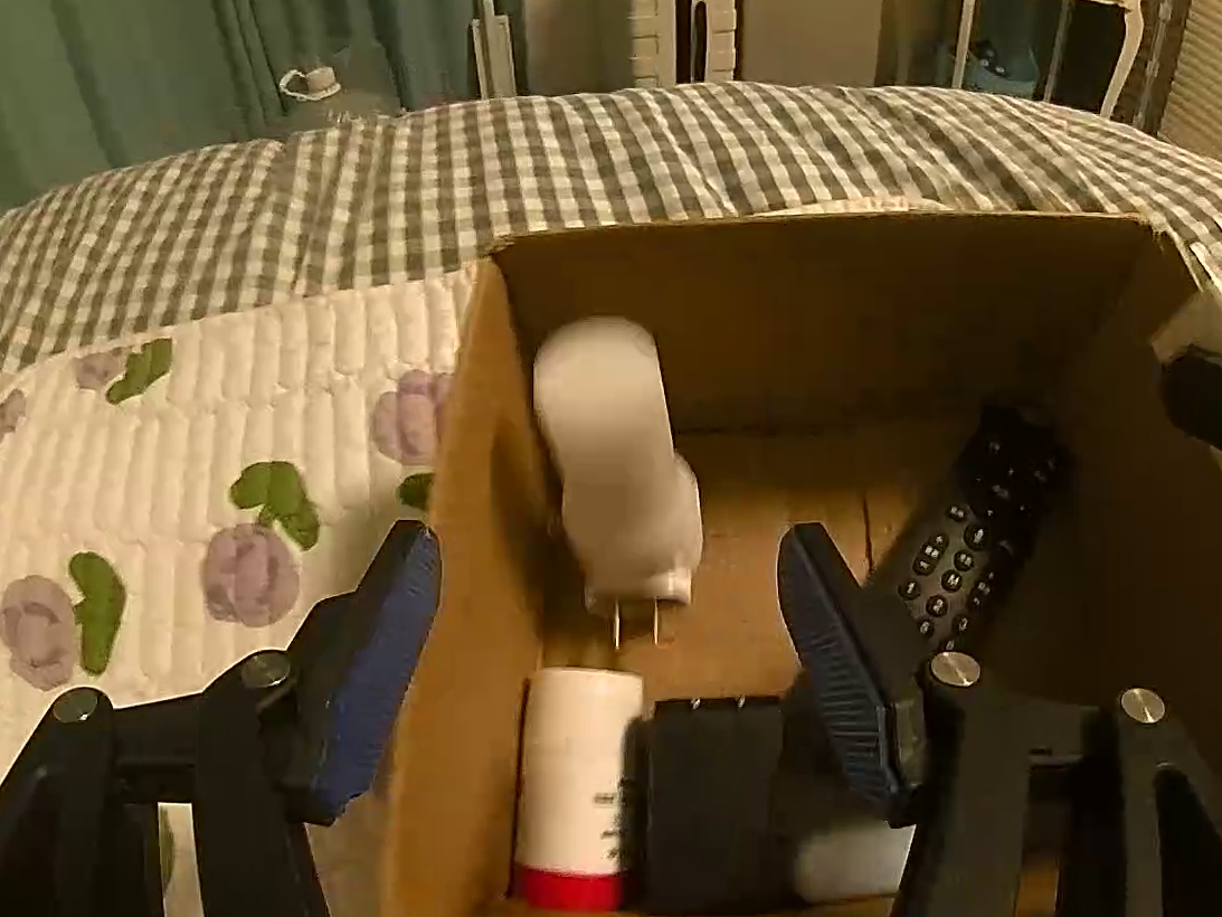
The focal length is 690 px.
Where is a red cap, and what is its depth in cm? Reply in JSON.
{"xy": [571, 890], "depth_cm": 14.9}
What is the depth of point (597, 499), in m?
0.184
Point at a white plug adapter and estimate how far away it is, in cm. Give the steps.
Pixel: (616, 478)
Edges: (559, 480), (678, 452)
Span in the image = √((678 - 559)² + (480 - 452)²) = 122 px
Physical span ≈ 3.3 cm
Depth = focal length · physical span / span in the image = 690 · 3.3 / 122 = 18.7 cm
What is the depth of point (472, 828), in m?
0.138
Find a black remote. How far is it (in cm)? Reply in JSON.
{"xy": [981, 533], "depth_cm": 20.6}
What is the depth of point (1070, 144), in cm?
37.1
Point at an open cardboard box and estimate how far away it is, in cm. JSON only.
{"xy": [813, 287], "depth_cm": 20.0}
